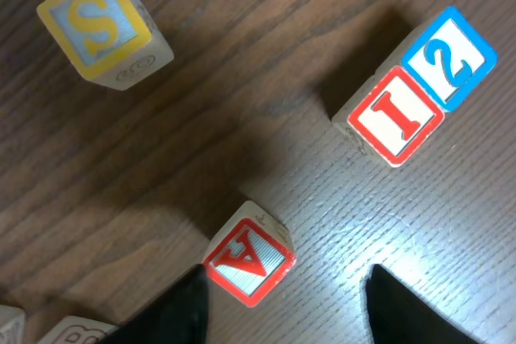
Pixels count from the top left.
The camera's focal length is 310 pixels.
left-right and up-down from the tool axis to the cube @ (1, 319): left 5.1 inches, down 2.0 inches
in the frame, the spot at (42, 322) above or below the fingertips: below
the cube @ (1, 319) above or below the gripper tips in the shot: below
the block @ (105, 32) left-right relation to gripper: left
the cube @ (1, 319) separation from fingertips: 5.6 inches
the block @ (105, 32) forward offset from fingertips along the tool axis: 2.0 inches
